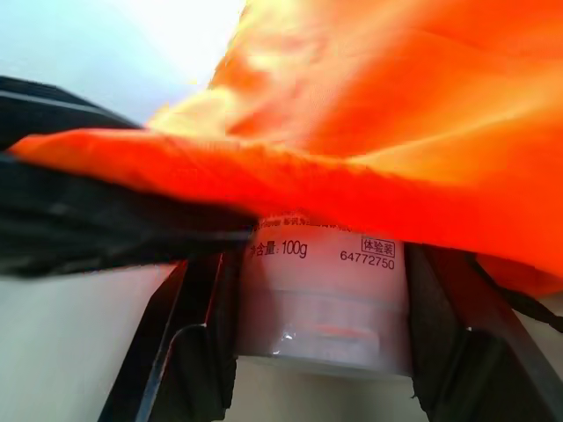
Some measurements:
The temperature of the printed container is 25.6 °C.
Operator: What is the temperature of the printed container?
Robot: 25.6 °C
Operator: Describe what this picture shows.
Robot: A pale container with dark printed text sits between black gripper fingers, partly covered by bright orange material, with another black object reaching in from the left.
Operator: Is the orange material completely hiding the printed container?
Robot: No, the lower part of the container can still be seen.
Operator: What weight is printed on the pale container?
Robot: 100g
Operator: Roughly how far is the surface at (186, 295) from the surface at (401, 380) in the actual scene? Report lengths in centimetres.
Robot: Approximately 5.1 cm.
